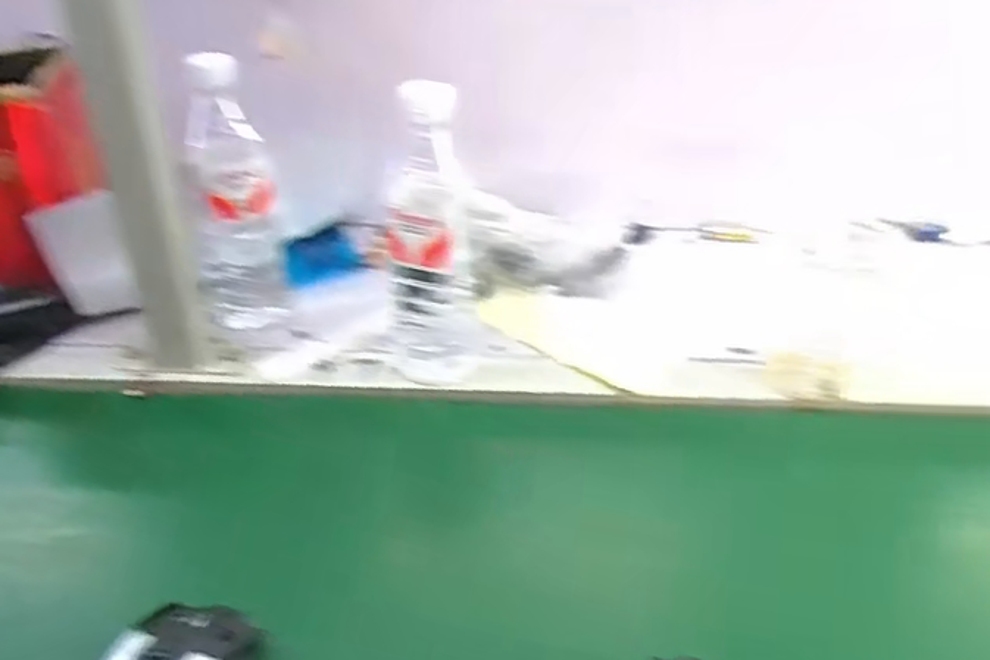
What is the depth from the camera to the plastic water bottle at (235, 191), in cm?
74.3
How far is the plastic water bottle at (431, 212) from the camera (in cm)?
66.4
